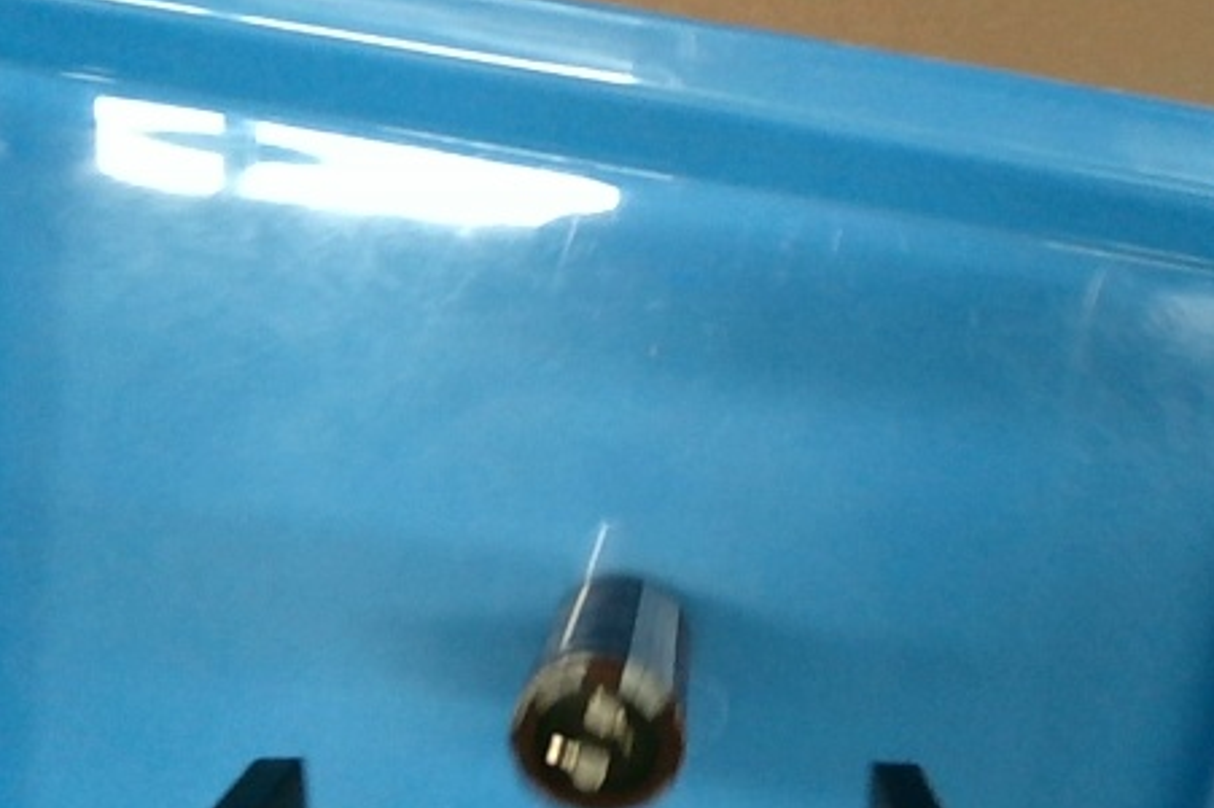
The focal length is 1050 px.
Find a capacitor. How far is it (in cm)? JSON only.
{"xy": [598, 725], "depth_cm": 17.1}
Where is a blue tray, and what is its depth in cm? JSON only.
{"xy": [257, 313], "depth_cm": 21.2}
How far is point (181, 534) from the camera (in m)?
0.22
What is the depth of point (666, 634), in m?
0.20
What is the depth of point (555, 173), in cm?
20.3
